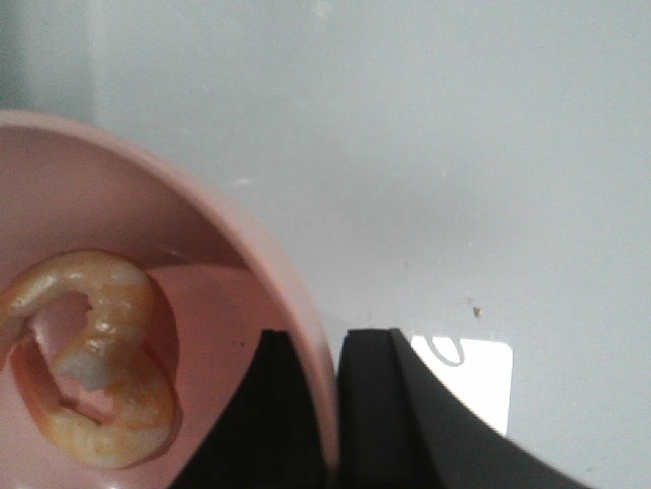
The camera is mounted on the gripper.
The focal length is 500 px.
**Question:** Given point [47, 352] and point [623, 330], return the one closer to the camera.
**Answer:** Point [47, 352].

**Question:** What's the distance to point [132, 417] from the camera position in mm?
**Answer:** 158 mm.

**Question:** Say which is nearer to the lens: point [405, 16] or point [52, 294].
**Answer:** Point [52, 294].

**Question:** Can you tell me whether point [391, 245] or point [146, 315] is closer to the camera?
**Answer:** Point [146, 315].

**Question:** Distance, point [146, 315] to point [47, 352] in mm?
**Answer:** 33 mm.

